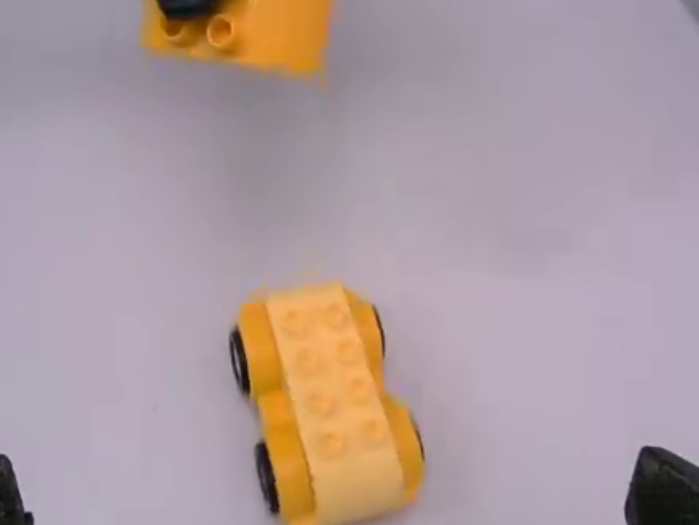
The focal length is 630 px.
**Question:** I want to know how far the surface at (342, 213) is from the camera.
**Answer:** 0.319 m

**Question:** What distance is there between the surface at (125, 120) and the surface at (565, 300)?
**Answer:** 0.245 m

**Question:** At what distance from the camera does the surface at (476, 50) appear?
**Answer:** 0.402 m

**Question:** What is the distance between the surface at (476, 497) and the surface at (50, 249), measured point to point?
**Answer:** 0.216 m

